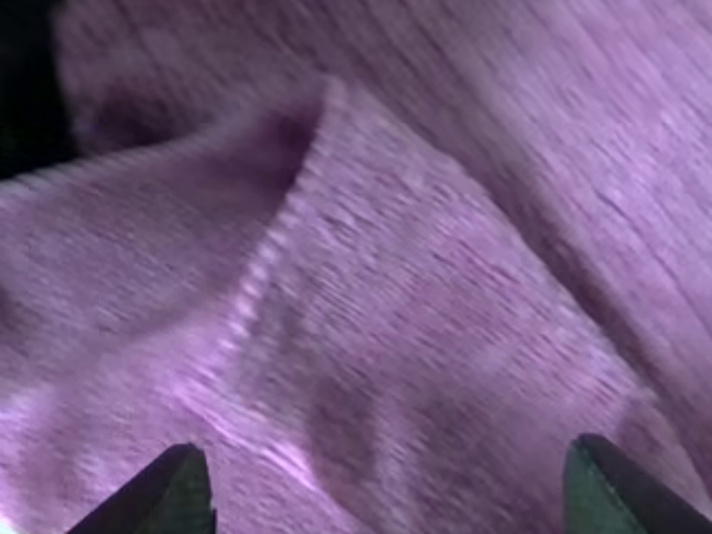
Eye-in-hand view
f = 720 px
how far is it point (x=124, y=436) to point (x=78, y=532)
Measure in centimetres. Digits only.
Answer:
6.7
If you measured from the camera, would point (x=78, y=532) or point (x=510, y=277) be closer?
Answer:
point (x=78, y=532)
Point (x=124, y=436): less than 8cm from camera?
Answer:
No
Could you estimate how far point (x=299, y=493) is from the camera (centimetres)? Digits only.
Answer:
13.7
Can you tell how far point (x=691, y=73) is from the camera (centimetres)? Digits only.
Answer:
15.4
